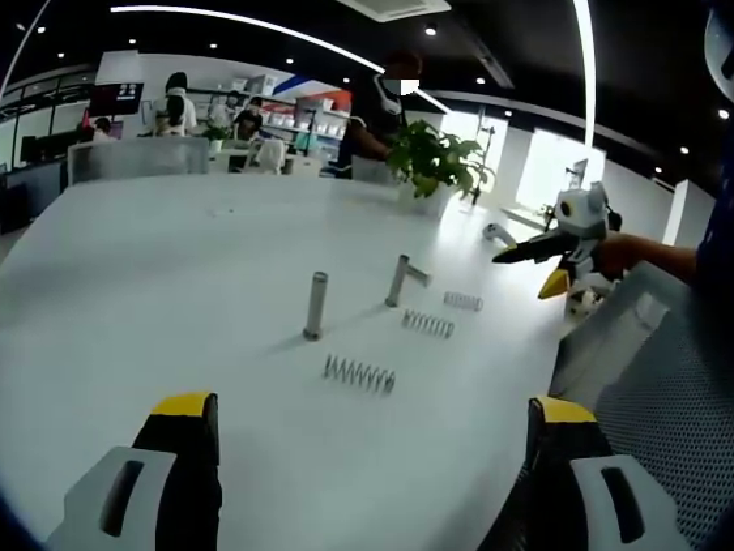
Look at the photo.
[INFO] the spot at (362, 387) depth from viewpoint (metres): 0.19
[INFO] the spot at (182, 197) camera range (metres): 0.56
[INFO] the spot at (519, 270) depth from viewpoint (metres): 0.57
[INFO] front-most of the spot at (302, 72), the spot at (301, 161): spot at (301, 161)
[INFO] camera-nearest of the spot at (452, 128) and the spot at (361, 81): spot at (361, 81)
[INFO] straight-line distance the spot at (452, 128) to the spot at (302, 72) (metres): 3.46
